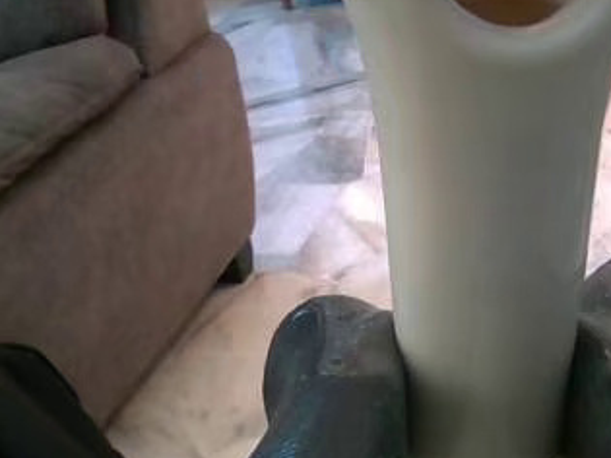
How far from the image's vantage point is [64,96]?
3.338ft

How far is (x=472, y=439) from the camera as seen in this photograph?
0.274 feet

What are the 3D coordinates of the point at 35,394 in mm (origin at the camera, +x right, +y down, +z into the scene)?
(-292, 183, 908)

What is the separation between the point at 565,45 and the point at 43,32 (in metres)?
1.095

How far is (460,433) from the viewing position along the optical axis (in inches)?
3.30

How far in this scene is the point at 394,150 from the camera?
0.238ft

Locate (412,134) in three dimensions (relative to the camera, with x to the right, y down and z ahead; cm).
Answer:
(0.9, -0.8, 6.9)

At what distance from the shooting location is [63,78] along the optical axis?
1.028 m

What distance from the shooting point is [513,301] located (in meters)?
0.076

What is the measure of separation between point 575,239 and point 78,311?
1008mm

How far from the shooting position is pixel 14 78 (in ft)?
3.316

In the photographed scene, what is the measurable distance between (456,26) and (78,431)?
0.934 metres

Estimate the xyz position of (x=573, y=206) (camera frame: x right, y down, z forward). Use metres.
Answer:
(0.025, -0.002, 0.073)

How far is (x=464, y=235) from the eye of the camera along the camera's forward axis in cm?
7.2

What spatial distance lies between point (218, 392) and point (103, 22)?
1.858 ft

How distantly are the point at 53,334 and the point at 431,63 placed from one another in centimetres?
99.2

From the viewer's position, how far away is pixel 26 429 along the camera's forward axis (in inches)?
34.27

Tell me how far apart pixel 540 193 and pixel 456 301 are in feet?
0.045
